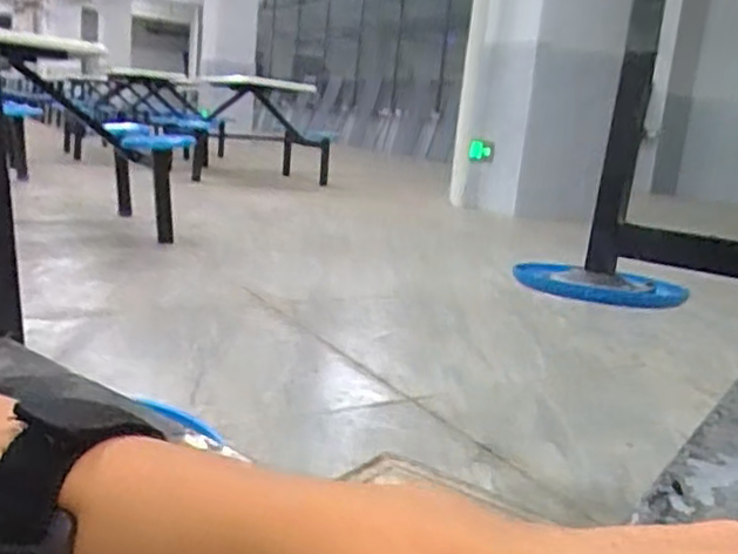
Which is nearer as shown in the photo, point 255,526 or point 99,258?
point 255,526

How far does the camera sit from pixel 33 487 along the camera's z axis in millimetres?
187

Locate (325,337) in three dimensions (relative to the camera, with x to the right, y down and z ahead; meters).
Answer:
(-0.128, 0.178, 2.151)

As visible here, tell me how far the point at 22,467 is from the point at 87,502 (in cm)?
2.0

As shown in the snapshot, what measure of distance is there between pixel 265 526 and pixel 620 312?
2.401 metres

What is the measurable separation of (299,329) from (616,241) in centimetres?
117.7

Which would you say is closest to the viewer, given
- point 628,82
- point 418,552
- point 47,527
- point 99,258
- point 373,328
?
point 418,552

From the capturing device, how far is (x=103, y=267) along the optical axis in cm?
270.2

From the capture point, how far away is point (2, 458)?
0.191 m

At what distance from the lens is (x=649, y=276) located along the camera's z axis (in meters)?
1.293

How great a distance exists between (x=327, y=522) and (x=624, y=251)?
3.853 ft

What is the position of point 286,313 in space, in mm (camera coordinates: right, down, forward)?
(-251, 113, 2231)

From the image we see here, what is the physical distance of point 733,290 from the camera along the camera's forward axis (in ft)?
7.677

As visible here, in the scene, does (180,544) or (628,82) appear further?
(628,82)

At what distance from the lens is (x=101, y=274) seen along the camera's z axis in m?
2.627

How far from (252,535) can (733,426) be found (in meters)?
0.364

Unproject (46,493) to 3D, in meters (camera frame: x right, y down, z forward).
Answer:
(-0.083, 0.055, 0.187)

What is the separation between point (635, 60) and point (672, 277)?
36.9 cm

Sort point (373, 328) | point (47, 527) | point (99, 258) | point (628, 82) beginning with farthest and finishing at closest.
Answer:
1. point (99, 258)
2. point (373, 328)
3. point (628, 82)
4. point (47, 527)

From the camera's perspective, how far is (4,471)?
0.188 metres

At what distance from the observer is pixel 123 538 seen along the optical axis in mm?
182

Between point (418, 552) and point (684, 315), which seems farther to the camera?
point (684, 315)

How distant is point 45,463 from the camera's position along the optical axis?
0.188 metres
